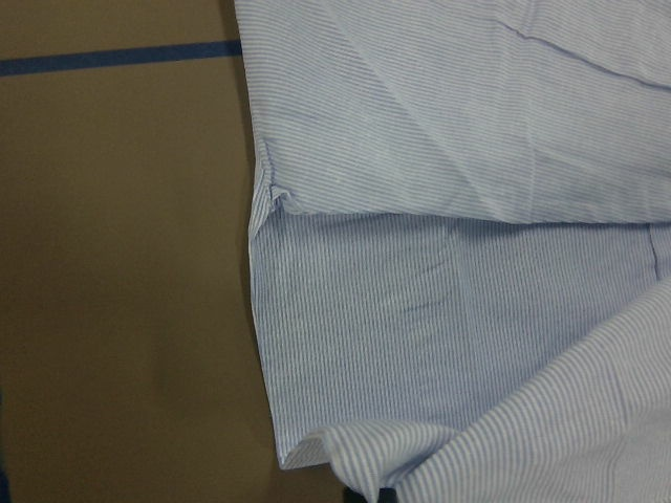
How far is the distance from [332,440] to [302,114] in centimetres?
20.2

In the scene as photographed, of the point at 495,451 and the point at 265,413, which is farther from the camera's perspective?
the point at 265,413

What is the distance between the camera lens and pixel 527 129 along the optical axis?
320 mm

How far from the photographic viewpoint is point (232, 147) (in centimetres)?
30.1

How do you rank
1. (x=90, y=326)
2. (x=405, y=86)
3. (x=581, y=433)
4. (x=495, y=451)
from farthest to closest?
1. (x=405, y=86)
2. (x=90, y=326)
3. (x=581, y=433)
4. (x=495, y=451)

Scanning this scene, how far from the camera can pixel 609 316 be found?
320 mm

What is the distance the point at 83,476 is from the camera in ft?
0.919

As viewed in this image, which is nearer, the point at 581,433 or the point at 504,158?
the point at 581,433

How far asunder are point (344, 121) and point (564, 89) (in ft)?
0.493

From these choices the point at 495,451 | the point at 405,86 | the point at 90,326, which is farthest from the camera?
the point at 405,86

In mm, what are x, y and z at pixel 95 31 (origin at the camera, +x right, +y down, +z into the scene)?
(-146, -136, 296)

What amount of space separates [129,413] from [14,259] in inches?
4.43

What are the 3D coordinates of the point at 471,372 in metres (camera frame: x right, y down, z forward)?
(0.085, 0.075, 0.308)

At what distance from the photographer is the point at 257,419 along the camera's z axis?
0.962 feet

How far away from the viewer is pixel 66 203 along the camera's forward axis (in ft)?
0.949

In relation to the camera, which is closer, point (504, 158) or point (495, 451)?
point (495, 451)

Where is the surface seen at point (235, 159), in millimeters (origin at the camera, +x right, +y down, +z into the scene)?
(-62, -59, 301)

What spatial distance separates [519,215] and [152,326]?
239 mm

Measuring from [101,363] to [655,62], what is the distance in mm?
410

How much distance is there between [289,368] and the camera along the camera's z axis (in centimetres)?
29.7

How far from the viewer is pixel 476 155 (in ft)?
1.034

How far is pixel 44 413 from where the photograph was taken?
28.0cm

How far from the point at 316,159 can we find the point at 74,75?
0.154 metres
